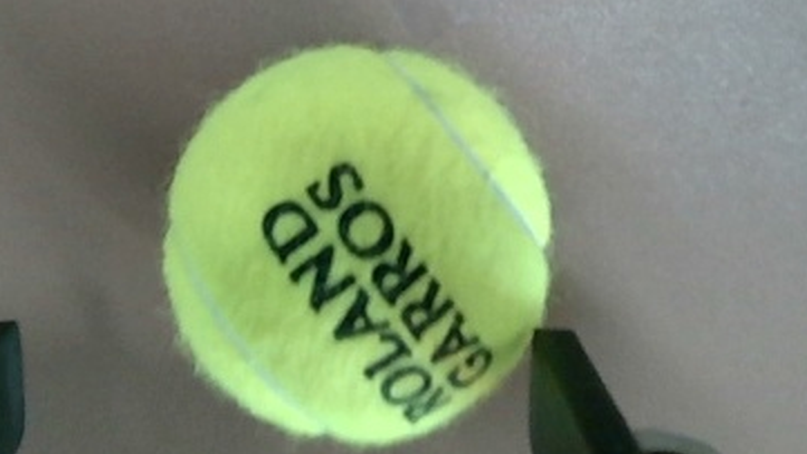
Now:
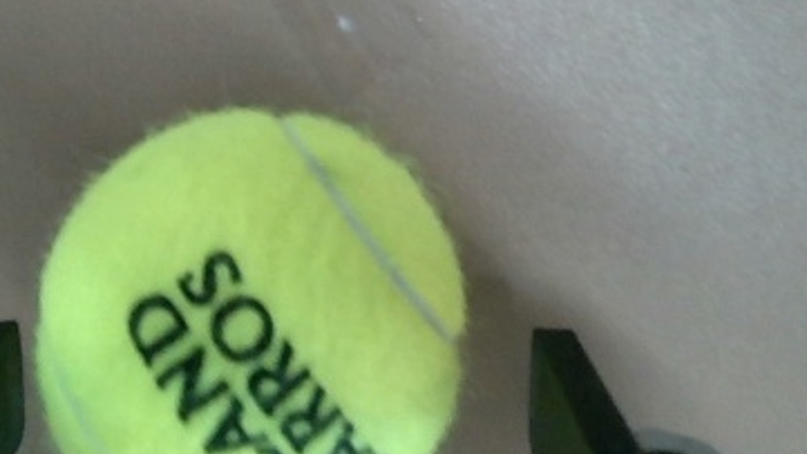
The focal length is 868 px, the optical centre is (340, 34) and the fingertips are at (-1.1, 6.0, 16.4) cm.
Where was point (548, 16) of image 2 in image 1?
out of view
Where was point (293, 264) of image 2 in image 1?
[408, 174]
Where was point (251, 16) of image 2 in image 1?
out of view
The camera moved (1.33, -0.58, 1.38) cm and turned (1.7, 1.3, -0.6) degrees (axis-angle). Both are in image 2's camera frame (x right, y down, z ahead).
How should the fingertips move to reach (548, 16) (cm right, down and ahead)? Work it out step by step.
In image 1: out of view, so can't triangulate
Estimated depth: about 17.2 cm
Right of the camera = (x - centre x) * depth / focal length = (548 - 340) * 17.2 / 868 = 4.1 cm
Down from the camera = (y - centre y) * depth / focal length = (16 - 34) * 17.2 / 868 = -0.4 cm
Offset = (right, down, depth) - fingertips = (4.1, -0.4, 17.2) - (-1.1, 6.0, 16.4) = (5.2, -6.4, 0.8) cm
Would the fingertips close on that exact spot? no
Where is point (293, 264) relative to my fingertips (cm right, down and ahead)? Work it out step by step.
In image 1: (408, 174)
Lens distortion: small
Without the rotation = (408, 174) rotated by (-1.7, -1.3, 0.6) degrees = (387, 201)
Disparity in x = 387 - 293 = 94 px
Pixels from centre = 387 - 340 = 47 px
Depth = (focal length * move right - pixels from centre * move ahead) / disparity = (868 * 1.33 - 47 * 1.38) / 94 = (1154.44 - 64.86) / 94 = 1089.58 / 94 = 11.6 cm
Right of the camera = (x - centre x) * depth / focal length = (293 - 340) * 11.6 / 868 = -0.6 cm
Down from the camera = (y - centre y) * depth / focal length = (264 - 34) * 11.6 / 868 = 3.1 cm
Offset = (right, down, depth) - fingertips = (-0.6, 3.1, 11.6) - (-1.1, 6.0, 16.4) = (0.5, -2.9, -4.8) cm
Would the fingertips close on that exact spot? no
